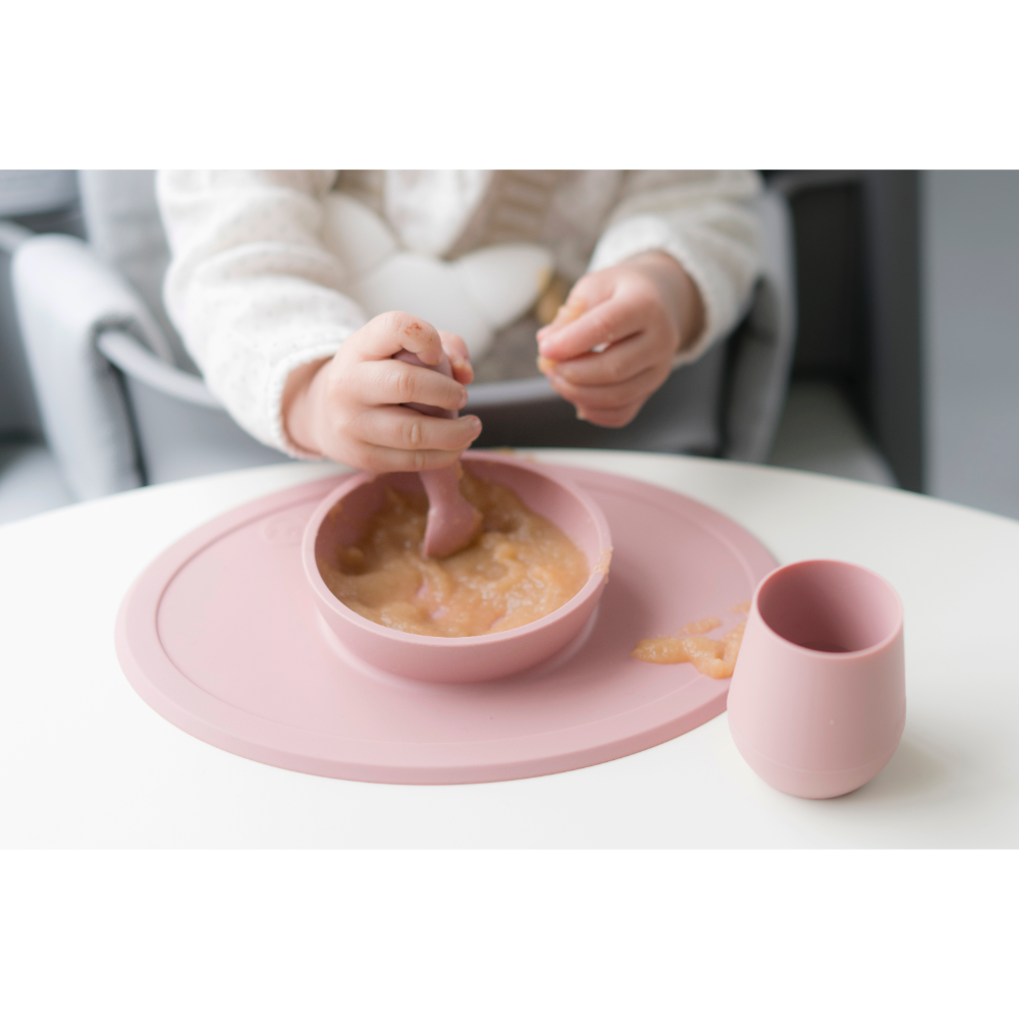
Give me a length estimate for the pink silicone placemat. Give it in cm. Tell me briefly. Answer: Probably 23.7 cm.
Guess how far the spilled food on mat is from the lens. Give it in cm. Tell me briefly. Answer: Roughly 50.3 cm from the viewpoint.
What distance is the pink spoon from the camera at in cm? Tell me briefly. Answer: 54.6 cm or so.
